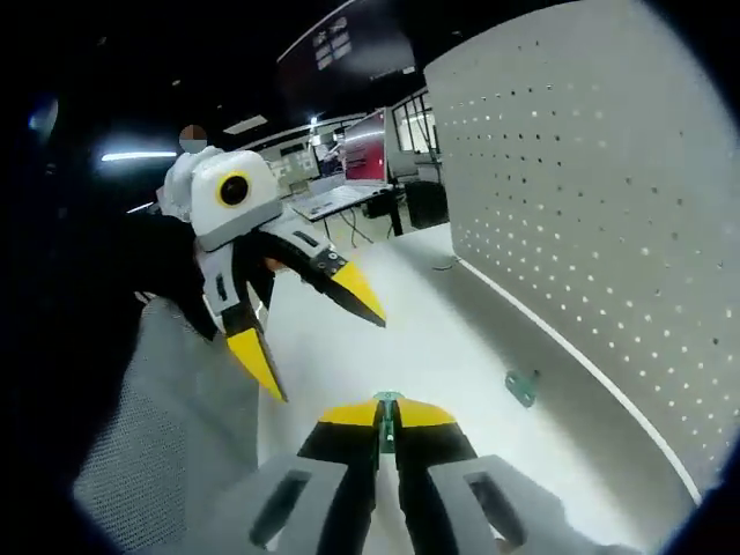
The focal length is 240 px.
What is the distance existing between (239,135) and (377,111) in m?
5.701

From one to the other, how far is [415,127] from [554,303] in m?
5.582

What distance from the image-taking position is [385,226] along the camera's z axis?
3165 millimetres

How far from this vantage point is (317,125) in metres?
5.104

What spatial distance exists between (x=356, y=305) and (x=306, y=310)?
0.930ft

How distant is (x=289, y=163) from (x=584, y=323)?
20.941 feet

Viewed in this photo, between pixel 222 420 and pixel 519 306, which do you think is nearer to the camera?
pixel 222 420

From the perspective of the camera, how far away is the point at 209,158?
0.138 metres

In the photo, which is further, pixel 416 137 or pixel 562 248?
pixel 416 137

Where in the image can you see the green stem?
(387,419)

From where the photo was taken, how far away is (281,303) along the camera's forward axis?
0.459 m

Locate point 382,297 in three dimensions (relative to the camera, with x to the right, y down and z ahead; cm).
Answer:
(-0.3, 2.3, 41.0)

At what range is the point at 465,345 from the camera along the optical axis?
28.4 cm

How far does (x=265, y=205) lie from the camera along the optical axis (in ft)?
0.557

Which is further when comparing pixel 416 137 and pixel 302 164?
pixel 302 164

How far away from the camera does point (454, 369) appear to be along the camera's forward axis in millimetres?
257

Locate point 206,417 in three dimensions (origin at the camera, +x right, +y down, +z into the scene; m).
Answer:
(-0.212, 0.161, 0.202)

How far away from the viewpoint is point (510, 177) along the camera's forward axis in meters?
0.247
